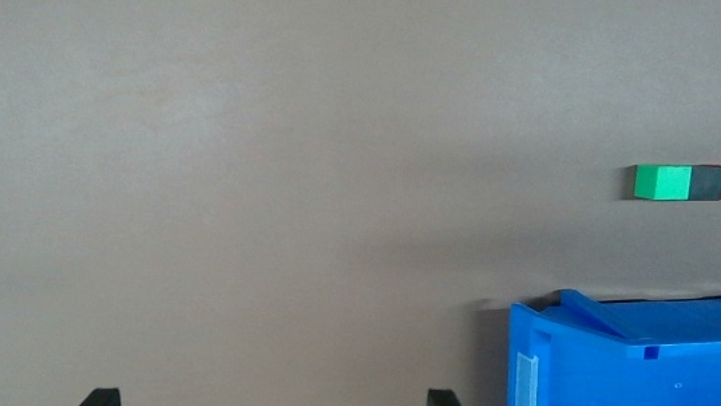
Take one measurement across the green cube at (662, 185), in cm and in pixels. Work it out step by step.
Physical span ~ 3.6 cm
Opposite edges: (662, 165), (662, 200)
Span in the image = 200 - 165 = 35 px
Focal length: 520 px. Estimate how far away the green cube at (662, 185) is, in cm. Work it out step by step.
Depth = focal length * physical span / span in the image = 520 * 3.6 / 35 = 53.5 cm
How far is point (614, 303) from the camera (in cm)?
57.9
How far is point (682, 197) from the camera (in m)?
0.53
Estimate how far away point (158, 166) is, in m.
0.57
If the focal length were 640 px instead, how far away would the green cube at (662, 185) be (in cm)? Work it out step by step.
Depth = focal length * physical span / span in the image = 640 * 3.6 / 35 = 65.8 cm
